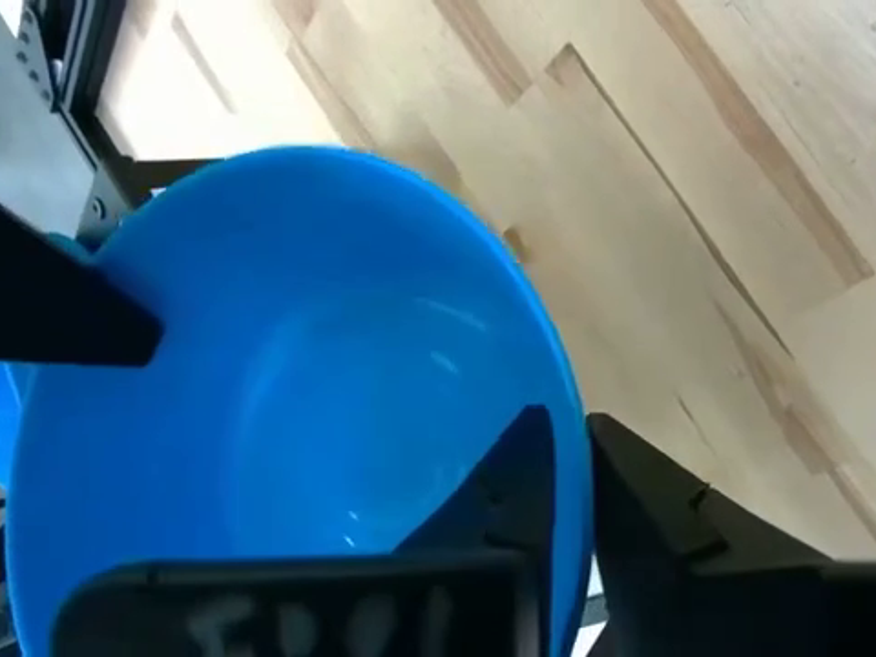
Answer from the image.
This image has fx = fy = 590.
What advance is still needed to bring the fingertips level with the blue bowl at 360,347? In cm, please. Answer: Projected onto the approach axis, the distance from the fingertips to the blue bowl at 360,347 comes to 3.8 cm.
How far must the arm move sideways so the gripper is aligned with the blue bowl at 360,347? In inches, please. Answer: Lining my fingers up with the blue bowl at 360,347 takes a sideways move of 2.0 in left.
